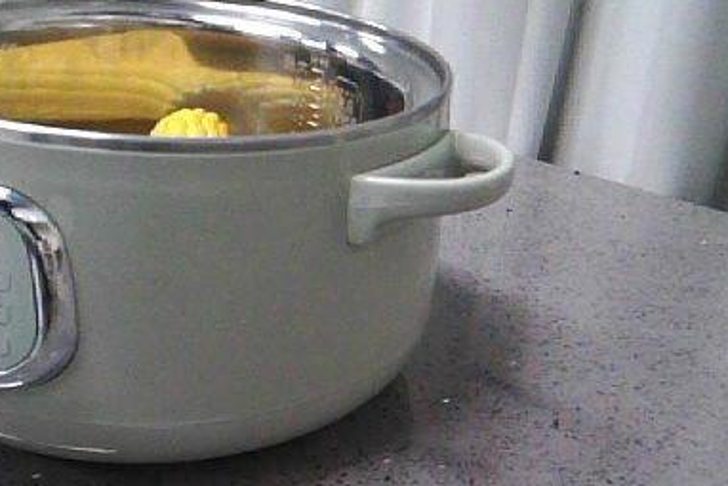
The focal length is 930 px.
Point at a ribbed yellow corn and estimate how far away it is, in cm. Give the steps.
Position in the image: (199, 119)
Endpoints: (157, 122), (225, 122)
Size in pixels = 225 − 157 = 68 px
Physical size ≈ 3.4 cm
Distance = focal length × physical size / size in pixels = 930 × 3.4 / 68 = 46.5 cm
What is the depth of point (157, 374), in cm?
30.4
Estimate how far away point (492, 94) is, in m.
0.72
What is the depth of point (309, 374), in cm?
32.7
